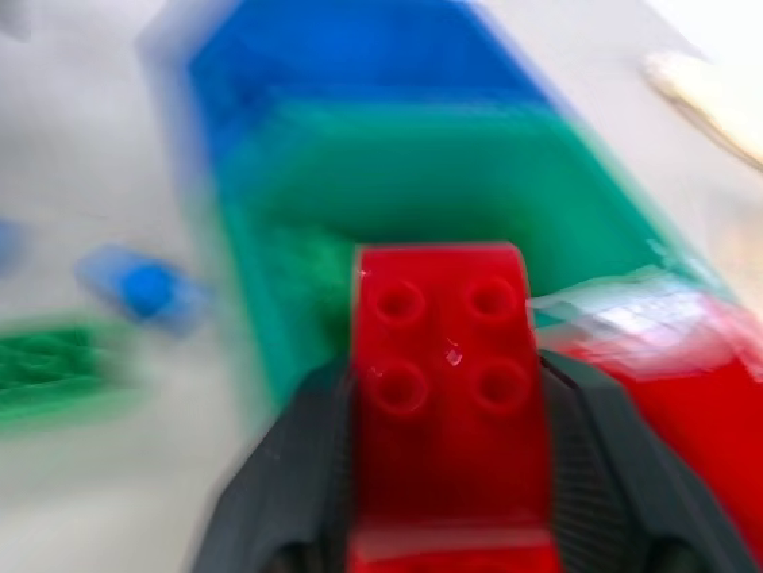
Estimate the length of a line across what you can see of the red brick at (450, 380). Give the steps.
True size ≈ 4.6 cm
Edge pixels: (447, 247), (454, 521)
Apparent size = √((454 − 447)² + (521 − 247)²) = 274 px
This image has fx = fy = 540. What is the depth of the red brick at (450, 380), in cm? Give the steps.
Distance from the camera = focal length × true size / apparent size = 540 × 4.6 / 274 = 9.1 cm
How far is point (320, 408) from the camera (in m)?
0.071
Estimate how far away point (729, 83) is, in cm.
52.2
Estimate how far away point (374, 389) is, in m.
0.083
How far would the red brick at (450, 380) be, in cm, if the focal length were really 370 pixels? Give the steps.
Distance from the camera = focal length × true size / apparent size = 370 × 4.6 / 274 = 6.2 cm
